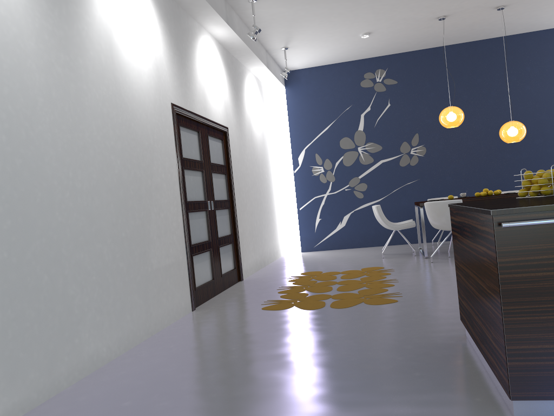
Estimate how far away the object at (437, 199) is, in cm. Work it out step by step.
Opposite edges: (427, 200), (446, 199)
Real span ~ 28.7 cm
Span in the image = sqrt((446 - 427)**2 + (200 - 199)**2) = 19 px
Focal length ~ 480 px
Depth = focal length * real span / span in the image = 480 * 28.7 / 19 = 725.1 cm
